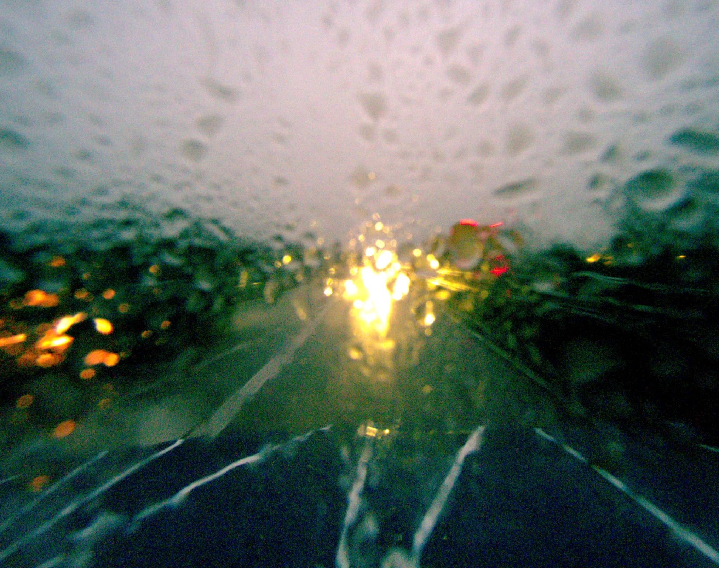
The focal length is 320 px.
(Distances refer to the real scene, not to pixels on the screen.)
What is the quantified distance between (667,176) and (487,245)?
3719 cm

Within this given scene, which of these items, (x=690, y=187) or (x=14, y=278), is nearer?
(x=14, y=278)

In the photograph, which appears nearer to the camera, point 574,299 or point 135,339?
point 574,299

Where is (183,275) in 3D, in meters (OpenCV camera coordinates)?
(-9.32, -0.51, 17.62)

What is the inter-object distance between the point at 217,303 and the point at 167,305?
3.99 ft

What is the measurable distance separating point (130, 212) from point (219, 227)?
52.5 ft

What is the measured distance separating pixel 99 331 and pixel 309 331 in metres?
4.03

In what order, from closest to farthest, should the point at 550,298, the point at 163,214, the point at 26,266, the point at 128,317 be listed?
the point at 550,298
the point at 128,317
the point at 26,266
the point at 163,214

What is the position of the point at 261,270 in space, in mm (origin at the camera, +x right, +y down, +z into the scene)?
(-8279, -1215, 27857)

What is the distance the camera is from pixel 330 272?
149ft

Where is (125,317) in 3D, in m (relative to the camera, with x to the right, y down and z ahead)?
(-4.23, 0.59, 6.10)

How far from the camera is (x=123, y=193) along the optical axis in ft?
194

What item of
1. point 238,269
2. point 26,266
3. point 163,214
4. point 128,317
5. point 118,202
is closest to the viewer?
point 128,317

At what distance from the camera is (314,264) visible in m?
69.4

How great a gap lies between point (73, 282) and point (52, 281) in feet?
2.83

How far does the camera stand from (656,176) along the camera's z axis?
40401 millimetres

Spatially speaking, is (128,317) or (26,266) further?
(26,266)

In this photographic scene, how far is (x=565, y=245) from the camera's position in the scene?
31.5 meters

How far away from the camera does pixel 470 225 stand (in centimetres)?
1919

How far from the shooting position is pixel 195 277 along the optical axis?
19.1m

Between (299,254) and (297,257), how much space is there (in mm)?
855

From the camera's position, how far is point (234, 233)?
227 ft

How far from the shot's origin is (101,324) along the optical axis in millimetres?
5849
